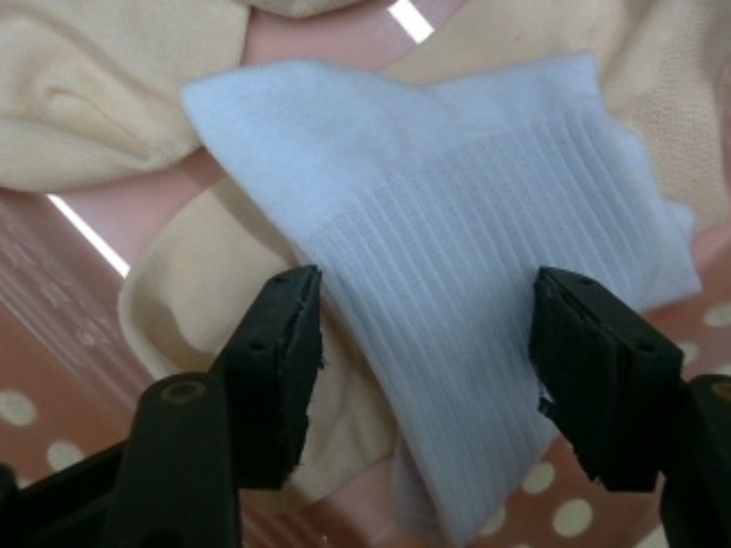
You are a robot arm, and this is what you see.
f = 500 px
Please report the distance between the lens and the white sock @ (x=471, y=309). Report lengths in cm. Measured from the camera, the white sock @ (x=471, y=309) is 9.1 cm away.
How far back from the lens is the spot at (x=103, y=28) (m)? The estimated depth of the spot at (x=103, y=28) from the camera is 0.112 m.
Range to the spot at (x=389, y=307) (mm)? The camera is separated from the spot at (x=389, y=307) by 90 mm.
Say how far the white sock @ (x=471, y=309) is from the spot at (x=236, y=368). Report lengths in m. The white sock @ (x=471, y=309) and the spot at (x=236, y=368) sit about 0.044 m from each other.
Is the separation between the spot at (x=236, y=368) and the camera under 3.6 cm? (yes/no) no
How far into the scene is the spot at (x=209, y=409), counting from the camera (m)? Along the camera's viewing axis, the spot at (x=209, y=409) is 0.062 m out.
